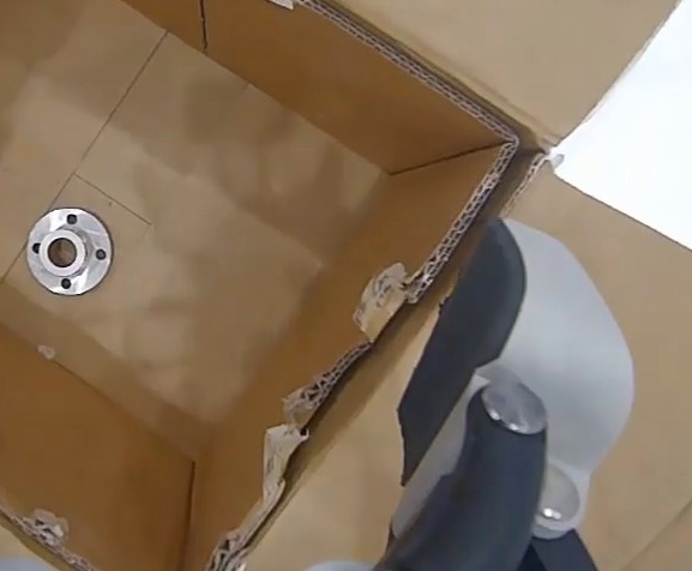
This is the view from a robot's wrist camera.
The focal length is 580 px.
Of pixel (109, 330) and pixel (377, 370), the camera is farther from pixel (109, 330).
The z-distance from the camera to pixel (274, 205) is 37.2 centimeters.
From the viewpoint of this photo, pixel (464, 367) is 9.6 centimeters away.
Looking at pixel (61, 394) and pixel (650, 359), the one further back is pixel (61, 394).
Pixel (329, 214) is at a depth of 38.0 centimeters.
